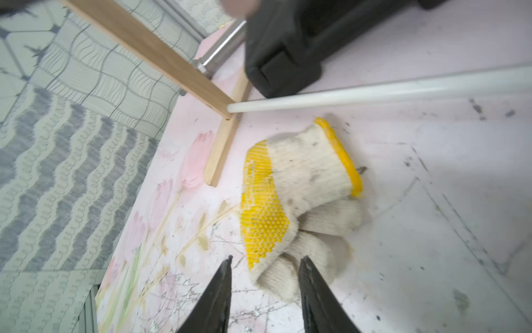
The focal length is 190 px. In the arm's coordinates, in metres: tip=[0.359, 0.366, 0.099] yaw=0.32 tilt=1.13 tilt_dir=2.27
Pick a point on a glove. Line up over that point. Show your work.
Glove: at (300, 172)
Where the gripper would land: (324, 274)
Error right in the image ~ -0.001 m
Error up in the image ~ 0.074 m
Image right, in the arm's axes = (cos(yaw), sin(yaw)) = (cos(0.32), sin(0.32)) = (0.949, 0.315)
Image up, in the arm's axes = (-sin(yaw), cos(yaw)) = (-0.315, 0.949)
Move = error right * image right + error up * image up = -0.001 * (0.949, 0.315) + 0.074 * (-0.315, 0.949) = (-0.024, 0.070) m
Goal = tip + move = (0.359, 0.366) + (-0.024, 0.070) = (0.335, 0.436) m
Distance to move = sqrt((-0.024)**2 + 0.070**2) = 0.074 m
Lined up before the move (within 0.02 m)? 0.074 >= 0.02, so no
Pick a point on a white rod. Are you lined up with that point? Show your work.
White rod: at (457, 88)
Where the gripper would land: (324, 274)
Error right in the image ~ 0.111 m
Error up in the image ~ 0.091 m
Image right, in the arm's axes = (cos(yaw), sin(yaw)) = (cos(0.32), sin(0.32)) = (0.949, 0.315)
Image up, in the arm's axes = (-sin(yaw), cos(yaw)) = (-0.315, 0.949)
Move = error right * image right + error up * image up = 0.111 * (0.949, 0.315) + 0.091 * (-0.315, 0.949) = (0.077, 0.121) m
Goal = tip + move = (0.359, 0.366) + (0.077, 0.121) = (0.436, 0.487) m
Distance to move = sqrt(0.077**2 + 0.121**2) = 0.143 m
Lined up (within 0.02 m)? 0.143 >= 0.02, so no
